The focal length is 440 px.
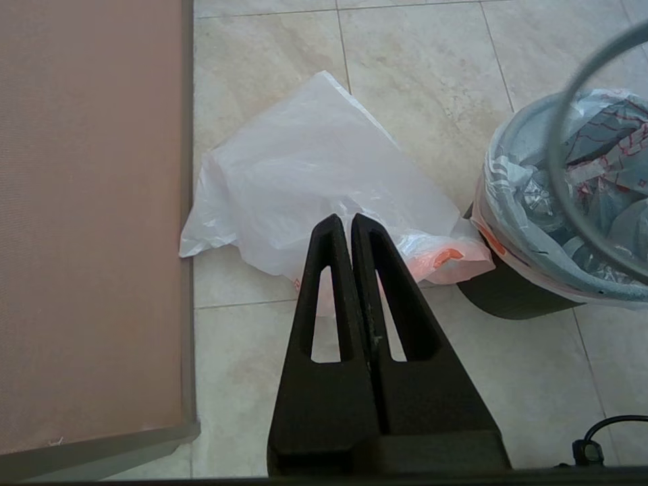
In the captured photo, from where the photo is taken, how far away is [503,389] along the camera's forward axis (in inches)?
26.25

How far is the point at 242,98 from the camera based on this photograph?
830 mm

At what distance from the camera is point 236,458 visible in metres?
0.589

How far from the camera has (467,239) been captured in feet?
1.600

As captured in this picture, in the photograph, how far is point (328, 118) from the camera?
68.1cm

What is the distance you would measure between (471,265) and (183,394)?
388mm

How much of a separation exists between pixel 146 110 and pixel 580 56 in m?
0.842

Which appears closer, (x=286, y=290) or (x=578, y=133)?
(x=578, y=133)

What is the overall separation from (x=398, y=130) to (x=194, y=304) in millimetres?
476

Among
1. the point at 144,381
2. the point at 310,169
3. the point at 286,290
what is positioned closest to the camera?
the point at 144,381

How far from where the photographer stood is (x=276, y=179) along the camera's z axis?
0.530 metres

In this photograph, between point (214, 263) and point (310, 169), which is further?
point (214, 263)

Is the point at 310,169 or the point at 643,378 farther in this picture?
the point at 643,378

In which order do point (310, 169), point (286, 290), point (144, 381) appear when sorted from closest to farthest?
1. point (144, 381)
2. point (310, 169)
3. point (286, 290)

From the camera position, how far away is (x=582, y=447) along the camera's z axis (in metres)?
0.594

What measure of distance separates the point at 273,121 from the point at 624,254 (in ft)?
1.585

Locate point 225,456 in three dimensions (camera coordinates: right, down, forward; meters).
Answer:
(-0.135, 0.289, 0.589)

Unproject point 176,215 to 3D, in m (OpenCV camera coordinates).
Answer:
(-0.215, -0.039, 0.635)

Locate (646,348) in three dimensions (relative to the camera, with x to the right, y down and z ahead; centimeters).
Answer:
(49.9, 16.4, 70.0)

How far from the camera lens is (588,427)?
656mm

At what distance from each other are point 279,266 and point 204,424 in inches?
9.94

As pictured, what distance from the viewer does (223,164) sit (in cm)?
55.2

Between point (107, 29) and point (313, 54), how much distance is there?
0.457 meters
